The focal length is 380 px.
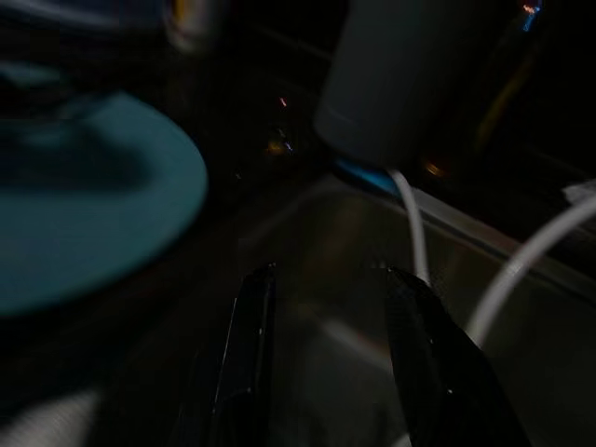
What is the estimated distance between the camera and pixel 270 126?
14.37 inches

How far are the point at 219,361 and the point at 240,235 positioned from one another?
0.179 m

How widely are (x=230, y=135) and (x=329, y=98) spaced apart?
0.105m

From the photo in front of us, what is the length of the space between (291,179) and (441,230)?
0.167 m

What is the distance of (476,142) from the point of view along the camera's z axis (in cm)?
37.2

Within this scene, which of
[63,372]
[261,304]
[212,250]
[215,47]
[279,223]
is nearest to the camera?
[261,304]

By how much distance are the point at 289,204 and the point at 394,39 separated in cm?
15.7

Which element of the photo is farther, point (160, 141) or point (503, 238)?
point (503, 238)

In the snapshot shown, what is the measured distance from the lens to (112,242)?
0.511 ft

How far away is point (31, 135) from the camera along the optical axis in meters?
0.212

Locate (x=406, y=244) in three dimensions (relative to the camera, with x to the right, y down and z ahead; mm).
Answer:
(110, 28, 381)

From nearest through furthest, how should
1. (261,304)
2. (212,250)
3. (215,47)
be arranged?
(261,304) → (212,250) → (215,47)

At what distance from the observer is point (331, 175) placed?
38.1cm

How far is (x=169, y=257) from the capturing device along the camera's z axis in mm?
189

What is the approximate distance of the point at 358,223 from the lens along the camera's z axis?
1.239ft

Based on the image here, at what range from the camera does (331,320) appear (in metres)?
0.434

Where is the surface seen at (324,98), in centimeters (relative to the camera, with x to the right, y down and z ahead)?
(2.6, -11.6, 36.5)

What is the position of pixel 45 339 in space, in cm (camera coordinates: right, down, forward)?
(-9.3, 4.5, 13.7)

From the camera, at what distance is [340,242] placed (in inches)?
15.05

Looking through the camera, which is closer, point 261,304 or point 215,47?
point 261,304

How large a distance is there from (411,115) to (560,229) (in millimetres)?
151

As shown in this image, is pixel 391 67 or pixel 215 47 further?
pixel 215 47
